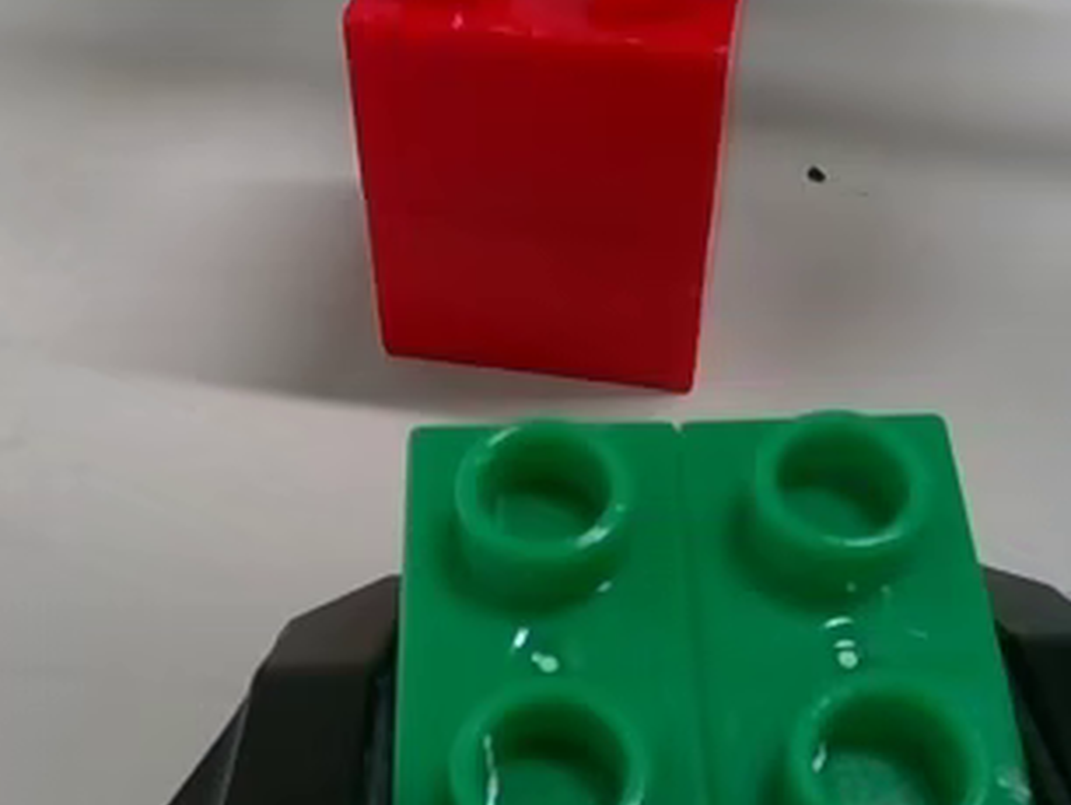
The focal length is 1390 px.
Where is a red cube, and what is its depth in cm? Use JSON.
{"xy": [544, 8], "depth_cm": 11.1}
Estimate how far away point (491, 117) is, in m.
0.114
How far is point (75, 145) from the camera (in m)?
0.160
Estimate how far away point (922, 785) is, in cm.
6.9
